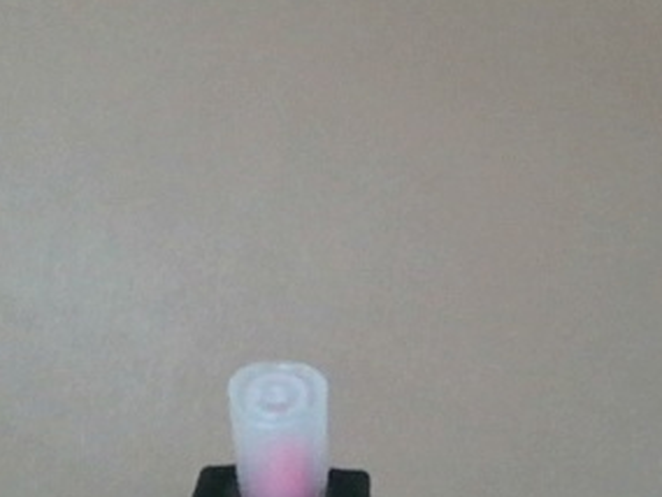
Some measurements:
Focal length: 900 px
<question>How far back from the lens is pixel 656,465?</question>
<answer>40.7 centimeters.</answer>
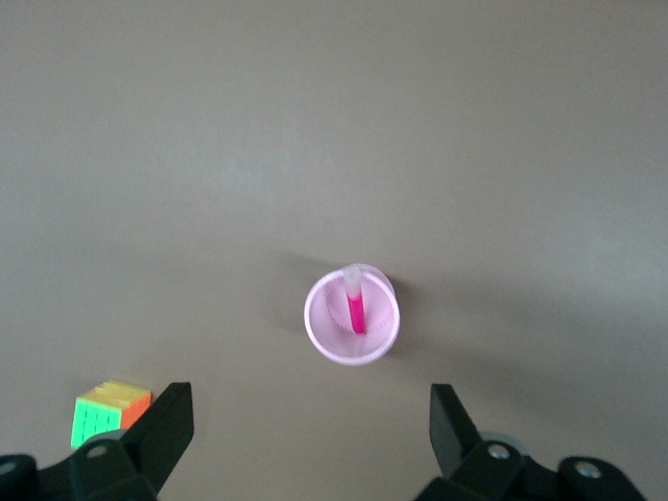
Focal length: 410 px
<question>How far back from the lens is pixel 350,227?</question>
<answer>47.4 centimeters.</answer>
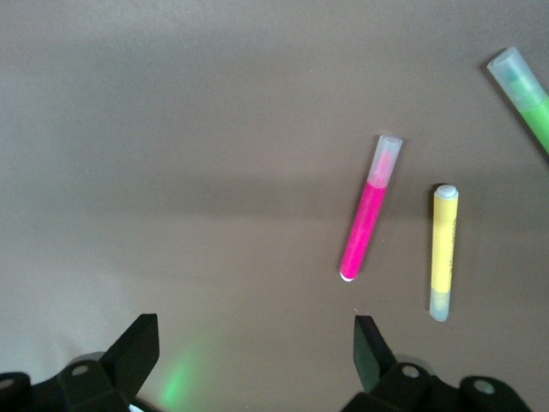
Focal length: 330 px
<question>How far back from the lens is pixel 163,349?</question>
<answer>44.0 centimeters.</answer>
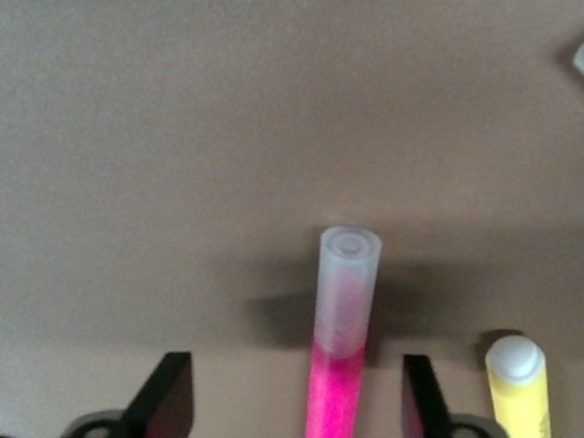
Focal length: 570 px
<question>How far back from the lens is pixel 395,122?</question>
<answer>13.1 centimeters.</answer>
